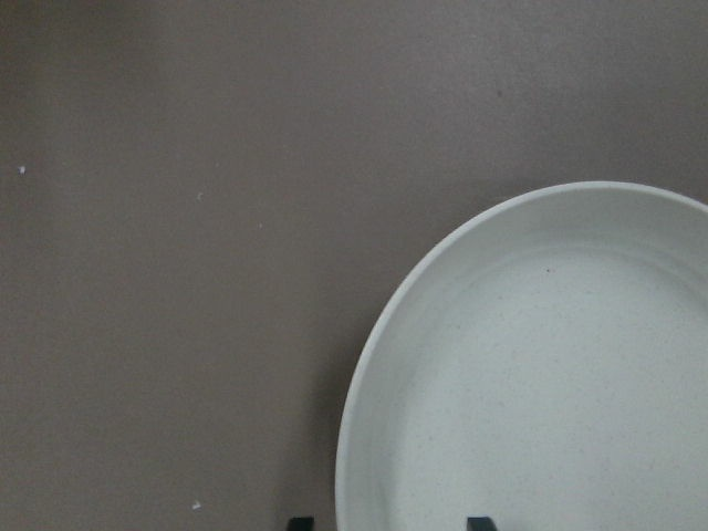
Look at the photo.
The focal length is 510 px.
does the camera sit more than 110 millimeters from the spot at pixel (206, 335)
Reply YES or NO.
YES

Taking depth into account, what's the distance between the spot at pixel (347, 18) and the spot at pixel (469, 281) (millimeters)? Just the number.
118

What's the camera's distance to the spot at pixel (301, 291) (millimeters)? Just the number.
186

